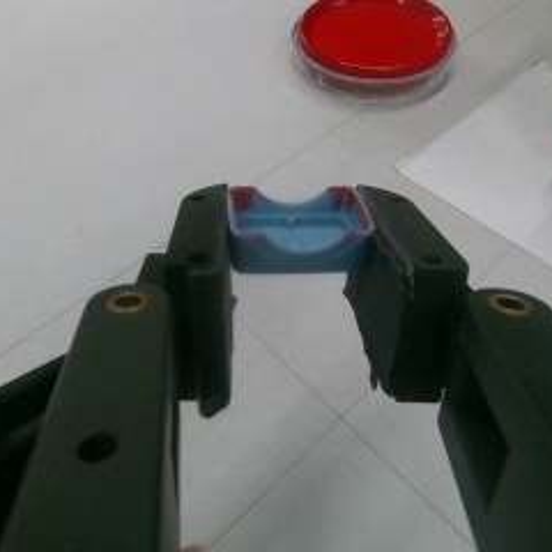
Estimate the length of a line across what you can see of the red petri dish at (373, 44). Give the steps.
Actual size ~ 7.4 cm
Edge pixels: (295, 47), (451, 47)
Size in the image = 451 - 295 = 156 px
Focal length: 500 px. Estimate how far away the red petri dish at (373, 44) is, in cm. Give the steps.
Depth = focal length * actual size / size in the image = 500 * 7.4 / 156 = 23.7 cm
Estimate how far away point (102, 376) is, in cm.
6.3
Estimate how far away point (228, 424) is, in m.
0.150
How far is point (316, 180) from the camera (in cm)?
20.7
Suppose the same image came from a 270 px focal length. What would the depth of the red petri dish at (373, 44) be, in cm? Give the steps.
Depth = focal length * actual size / size in the image = 270 * 7.4 / 156 = 12.8 cm
